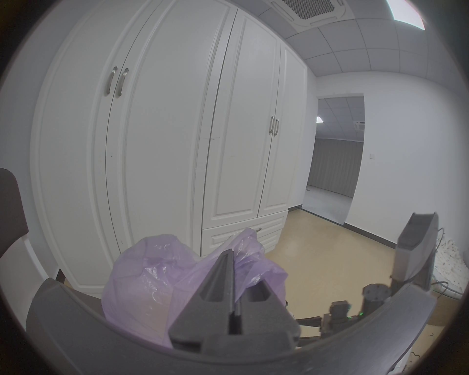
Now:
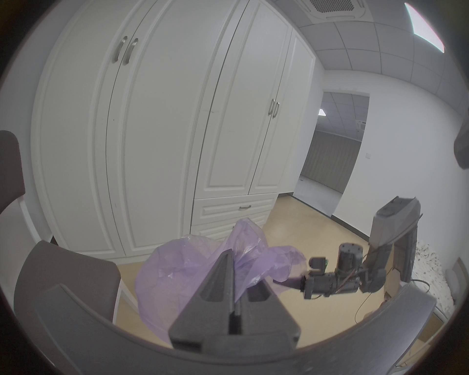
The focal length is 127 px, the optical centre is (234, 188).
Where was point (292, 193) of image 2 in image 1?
[300, 206]
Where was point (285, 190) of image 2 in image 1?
[293, 204]
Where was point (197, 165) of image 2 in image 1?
[201, 195]
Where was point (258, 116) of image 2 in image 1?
[259, 137]
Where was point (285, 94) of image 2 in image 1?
[283, 110]
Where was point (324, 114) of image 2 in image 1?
[321, 121]
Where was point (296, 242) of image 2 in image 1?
[311, 258]
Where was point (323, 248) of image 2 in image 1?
[338, 259]
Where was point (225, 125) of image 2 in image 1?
[227, 150]
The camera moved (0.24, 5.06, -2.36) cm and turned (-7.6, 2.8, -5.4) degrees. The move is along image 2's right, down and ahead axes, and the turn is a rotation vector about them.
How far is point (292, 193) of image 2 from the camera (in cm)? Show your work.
Match in image 1: (300, 206)
Lens distortion: too large to triangulate
Estimated depth ≈ 268.4 cm
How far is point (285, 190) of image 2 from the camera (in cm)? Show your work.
Match in image 1: (293, 204)
Lens distortion: small
With the camera's turn undone = (293, 204) rotated by (7.6, -2.8, 5.4) degrees = (284, 192)
Parallax in y = 192 - 190 = 2 px, too small to triangulate
Estimated depth ≈ 243.1 cm
